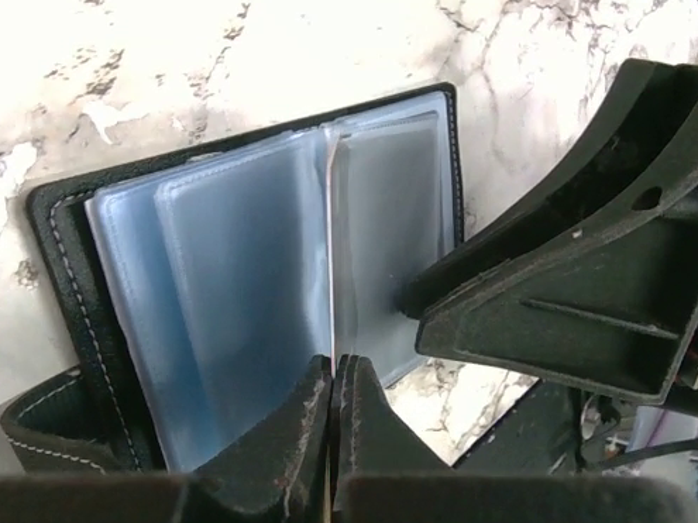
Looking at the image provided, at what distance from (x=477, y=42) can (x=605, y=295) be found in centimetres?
12.1

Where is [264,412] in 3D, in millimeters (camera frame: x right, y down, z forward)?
(-24, 43, 175)

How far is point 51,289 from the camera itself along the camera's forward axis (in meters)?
0.136

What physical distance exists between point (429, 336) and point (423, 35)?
0.111 meters

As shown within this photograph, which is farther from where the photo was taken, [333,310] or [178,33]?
[333,310]

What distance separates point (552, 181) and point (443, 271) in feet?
0.166

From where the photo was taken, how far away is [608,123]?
8.36 inches

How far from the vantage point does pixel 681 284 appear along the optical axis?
183 millimetres

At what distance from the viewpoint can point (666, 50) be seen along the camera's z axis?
0.444m

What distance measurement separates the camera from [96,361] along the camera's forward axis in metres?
0.139

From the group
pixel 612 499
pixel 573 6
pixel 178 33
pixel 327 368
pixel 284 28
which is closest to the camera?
pixel 612 499

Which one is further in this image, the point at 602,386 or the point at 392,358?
the point at 392,358

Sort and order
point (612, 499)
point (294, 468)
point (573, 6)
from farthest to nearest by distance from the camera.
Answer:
point (573, 6) → point (294, 468) → point (612, 499)

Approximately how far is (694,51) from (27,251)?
0.538 metres

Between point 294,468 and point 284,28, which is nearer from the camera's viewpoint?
point 294,468

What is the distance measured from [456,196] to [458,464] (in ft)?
0.433

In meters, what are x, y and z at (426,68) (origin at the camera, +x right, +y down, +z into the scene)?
(0.029, -0.071, 0.229)

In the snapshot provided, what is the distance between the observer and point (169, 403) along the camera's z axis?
14.9 cm

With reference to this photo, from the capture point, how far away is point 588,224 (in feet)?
0.598

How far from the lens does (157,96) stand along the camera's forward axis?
0.150 meters

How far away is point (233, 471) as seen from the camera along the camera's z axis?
78mm

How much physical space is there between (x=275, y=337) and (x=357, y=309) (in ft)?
0.114

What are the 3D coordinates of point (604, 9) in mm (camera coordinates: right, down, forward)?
(146, -143, 348)
